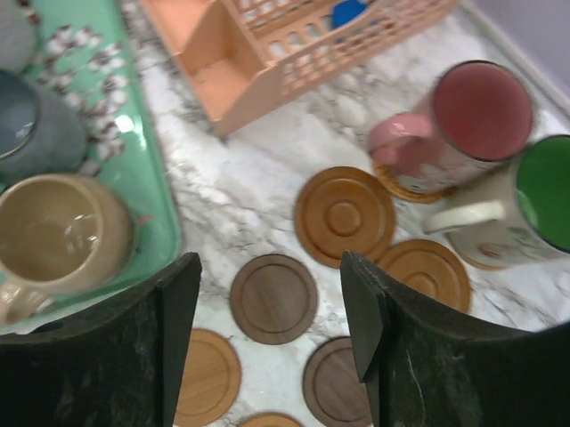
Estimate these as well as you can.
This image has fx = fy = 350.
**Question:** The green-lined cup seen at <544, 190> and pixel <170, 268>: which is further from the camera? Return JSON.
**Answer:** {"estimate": "green-lined cup seen at <544, 190>"}

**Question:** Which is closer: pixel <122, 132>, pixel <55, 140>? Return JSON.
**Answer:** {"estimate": "pixel <55, 140>"}

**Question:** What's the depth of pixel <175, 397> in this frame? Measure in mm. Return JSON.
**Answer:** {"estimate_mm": 115}

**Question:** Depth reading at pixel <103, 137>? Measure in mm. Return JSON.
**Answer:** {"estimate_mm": 368}

